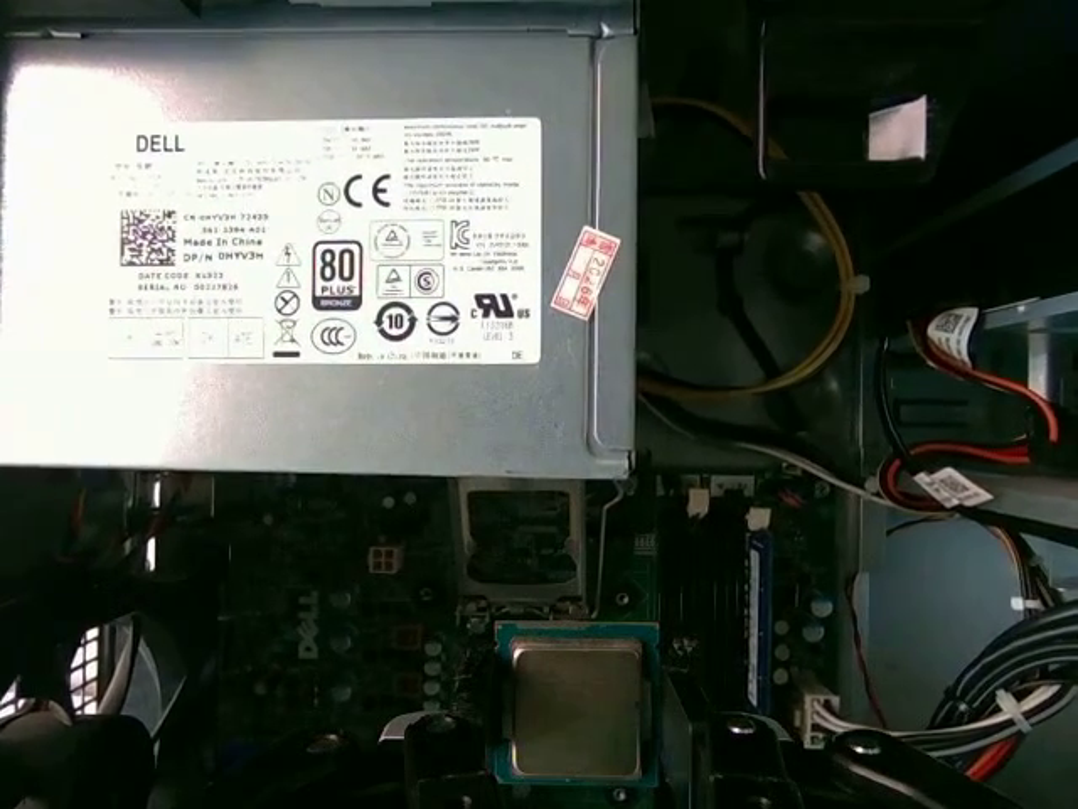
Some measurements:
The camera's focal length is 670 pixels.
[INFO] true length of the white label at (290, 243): 7.5 cm
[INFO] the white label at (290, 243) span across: 4.2 cm
